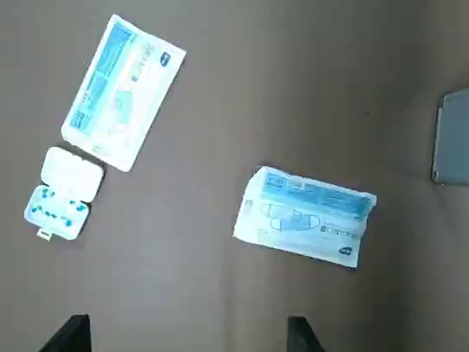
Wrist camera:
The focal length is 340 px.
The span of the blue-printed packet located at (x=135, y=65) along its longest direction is 23.9 cm.
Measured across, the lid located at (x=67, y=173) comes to 7.5 cm.
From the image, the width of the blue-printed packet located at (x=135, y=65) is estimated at 14.6 cm.
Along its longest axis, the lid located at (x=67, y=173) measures 11.0 cm.
